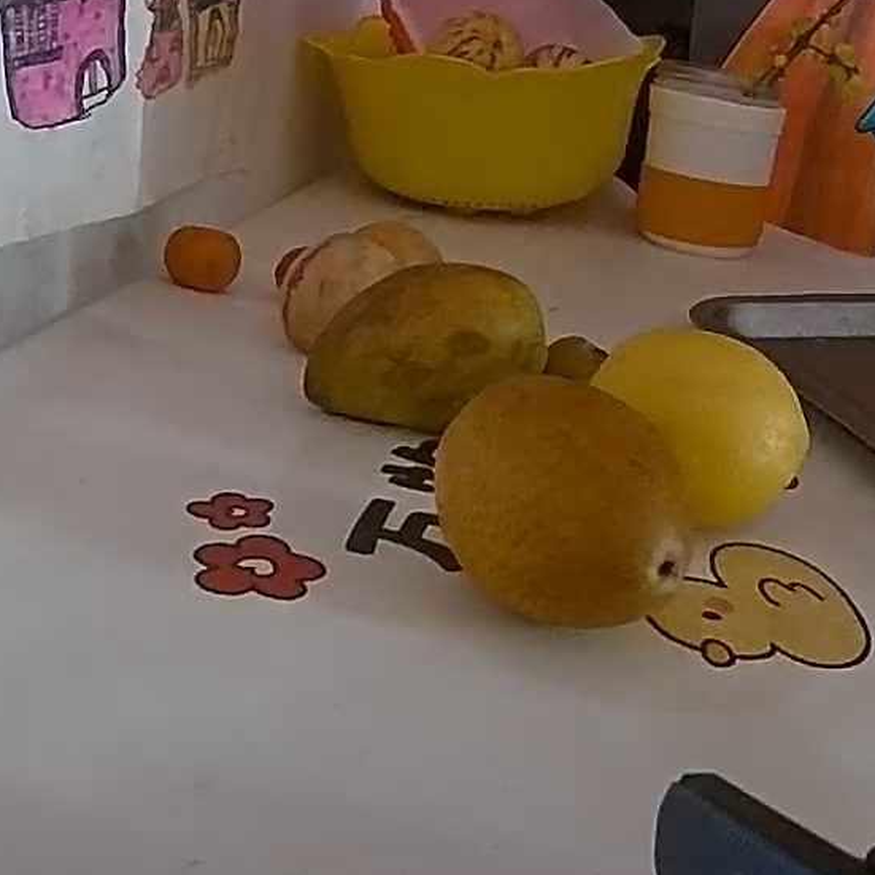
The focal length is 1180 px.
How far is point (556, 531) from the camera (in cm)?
24.2
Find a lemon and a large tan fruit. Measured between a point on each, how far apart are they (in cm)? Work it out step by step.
Lemon: pixel (732, 423), depth ≈ 29.7 cm
Large tan fruit: pixel (556, 488), depth ≈ 24.4 cm
Difference in the image plane ≈ 6.4 cm
Depth difference = 29.7 - 24.4 = 5.3 cm
Total distance = √(difference in the image plane² + depth difference²) = √(6.4² + 5.3²) = 8.3 cm
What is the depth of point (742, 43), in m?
0.918
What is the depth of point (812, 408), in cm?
42.2
